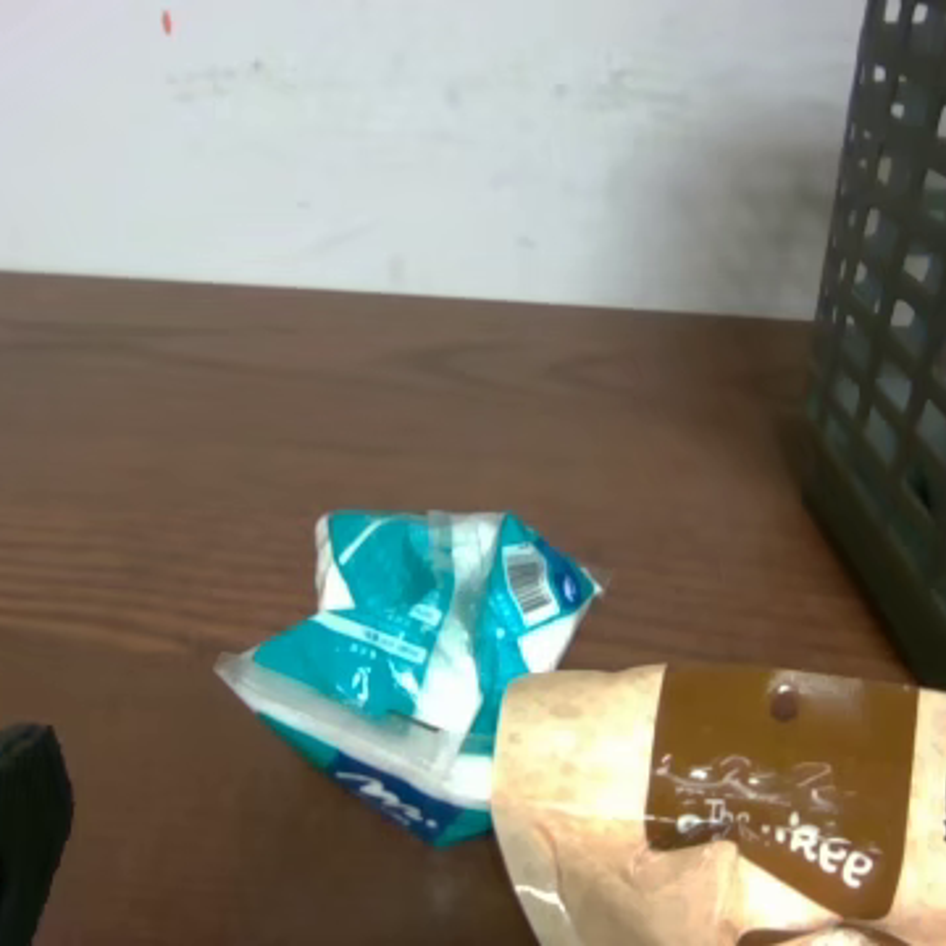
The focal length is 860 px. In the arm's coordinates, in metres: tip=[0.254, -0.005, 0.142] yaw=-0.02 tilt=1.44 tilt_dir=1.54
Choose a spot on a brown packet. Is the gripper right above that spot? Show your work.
Brown packet: at (718, 800)
Where the gripper would land: below the image
Error right in the image ≈ 0.073 m
Error up in the image ≈ 0.080 m
Image right, in the arm's axes = (cos(yaw), sin(yaw)) = (cos(-0.02), sin(-0.02)) = (1.000, -0.020)
Image up, in the arm's axes = (-sin(yaw), cos(yaw)) = (0.020, 1.000)
Move = error right * image right + error up * image up = 0.073 * (1.000, -0.020) + 0.080 * (0.020, 1.000) = (0.075, 0.079) m
New position = tip + move = (0.254, -0.005) + (0.075, 0.079) = (0.329, 0.074) m
Distance to move = sqrt(0.075^2 + 0.079^2) = 0.109 m
Lined up (within 0.02 m)? 0.109 >= 0.02, so no
